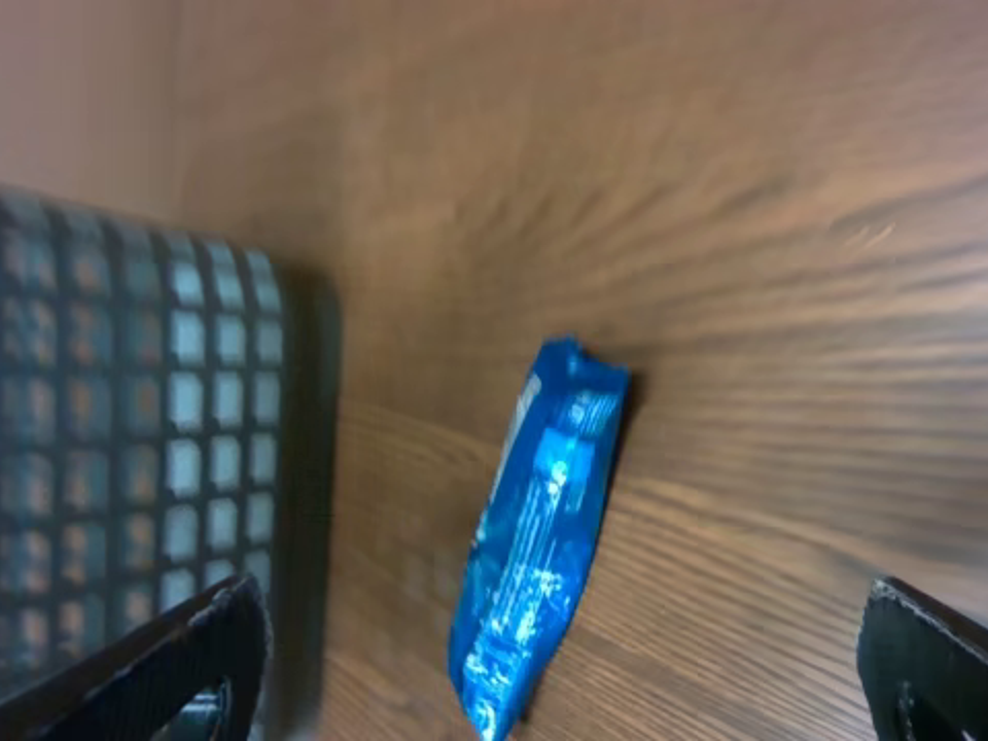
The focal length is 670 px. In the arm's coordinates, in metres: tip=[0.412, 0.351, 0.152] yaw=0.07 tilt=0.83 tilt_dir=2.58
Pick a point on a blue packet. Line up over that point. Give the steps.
Blue packet: pixel (536, 536)
Spot straight below the gripper: (887, 487)
Offset right in the picture ≈ -0.129 m
Offset up in the picture ≈ -0.030 m
Picture right, in the arm's axes = (cos(yaw), sin(yaw)) = (cos(0.07), sin(0.07)) = (0.998, 0.070)
Picture up, in the arm's axes = (-sin(yaw), cos(yaw)) = (-0.070, 0.998)
Move = offset right · picture right + offset up · picture up = -0.129 · (0.998, 0.070) + (-0.030) · (-0.070, 0.998) = (-0.127, -0.039) m
Goal = tip + move = (0.412, 0.351) + (-0.127, -0.039) = (0.285, 0.312) m
Distance to move = √((-0.127)² + (-0.039)²) = 0.133 m
Lined up already (within 0.02 m)? 0.133 ≥ 0.02, so no
